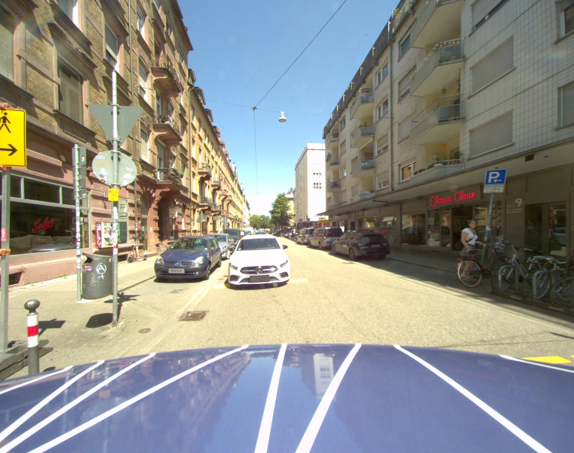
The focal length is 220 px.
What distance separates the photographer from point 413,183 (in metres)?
14.0

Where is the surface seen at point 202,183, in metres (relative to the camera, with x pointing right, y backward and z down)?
(-9.32, -24.20, -4.65)

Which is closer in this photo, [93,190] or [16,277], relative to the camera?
[93,190]

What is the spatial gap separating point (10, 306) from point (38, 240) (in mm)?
3909

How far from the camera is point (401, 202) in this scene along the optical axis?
15.6 m

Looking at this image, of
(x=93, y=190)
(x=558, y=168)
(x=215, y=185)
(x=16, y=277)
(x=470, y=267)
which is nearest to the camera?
(x=93, y=190)

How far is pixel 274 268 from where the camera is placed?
6005 mm

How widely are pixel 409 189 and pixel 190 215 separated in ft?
56.0

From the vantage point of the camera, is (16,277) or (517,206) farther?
(517,206)

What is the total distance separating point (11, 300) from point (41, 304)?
0.99m

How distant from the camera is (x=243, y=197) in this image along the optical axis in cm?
7339

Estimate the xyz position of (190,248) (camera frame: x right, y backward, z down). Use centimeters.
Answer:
(-376, -843, 85)

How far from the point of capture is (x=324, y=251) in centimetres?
1690

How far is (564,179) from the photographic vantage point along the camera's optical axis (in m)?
7.33

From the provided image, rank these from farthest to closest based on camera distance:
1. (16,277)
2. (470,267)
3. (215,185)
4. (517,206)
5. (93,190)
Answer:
(215,185)
(517,206)
(16,277)
(470,267)
(93,190)

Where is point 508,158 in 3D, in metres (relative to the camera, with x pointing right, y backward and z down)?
(8.46, -8.56, -2.58)

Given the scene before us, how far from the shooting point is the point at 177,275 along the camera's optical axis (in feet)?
20.4

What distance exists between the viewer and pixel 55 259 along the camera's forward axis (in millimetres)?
6775

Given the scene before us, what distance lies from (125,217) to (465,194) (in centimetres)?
1633

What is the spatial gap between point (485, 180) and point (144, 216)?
17.2m

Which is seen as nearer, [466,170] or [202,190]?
[466,170]

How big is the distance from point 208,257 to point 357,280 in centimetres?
500

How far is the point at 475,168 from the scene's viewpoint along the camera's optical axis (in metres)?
9.86
